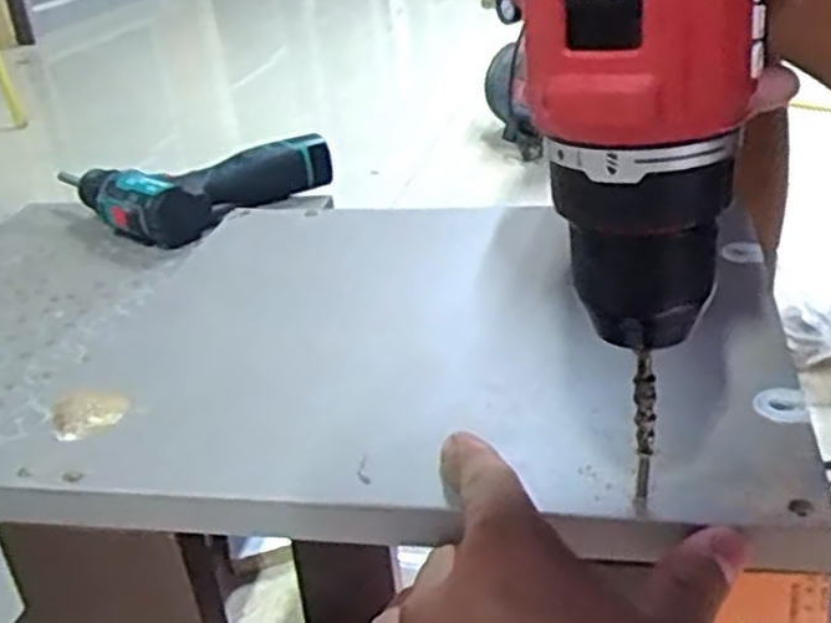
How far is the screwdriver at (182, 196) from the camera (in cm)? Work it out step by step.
Edge pixels: (82, 203), (332, 165)
Physical size across the line of sight ≈ 23.6 cm
Size in pixels = √((332 - 82)² + (203 - 165)²) = 253 px
Focal length ≈ 910 px
Depth = focal length × physical size / size in pixels = 910 × 23.6 / 253 = 84.9 cm
